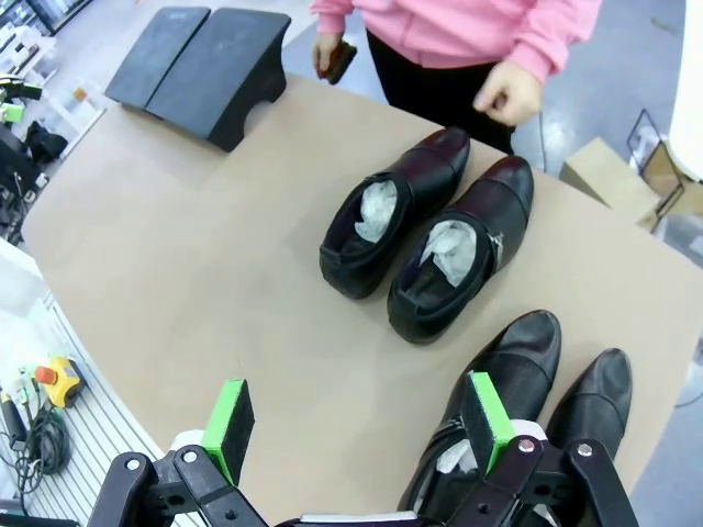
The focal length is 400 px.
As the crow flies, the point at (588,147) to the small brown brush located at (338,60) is 103.4 centimeters.
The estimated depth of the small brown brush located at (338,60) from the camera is 64.5 centimeters.
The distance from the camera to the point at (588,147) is 120.3 centimeters.
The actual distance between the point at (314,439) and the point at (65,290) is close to 53.3 centimeters.
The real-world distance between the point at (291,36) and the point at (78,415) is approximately 233.5 centimeters.
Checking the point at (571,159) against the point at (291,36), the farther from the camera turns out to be the point at (291,36).
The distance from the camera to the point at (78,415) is 64.3 centimeters.
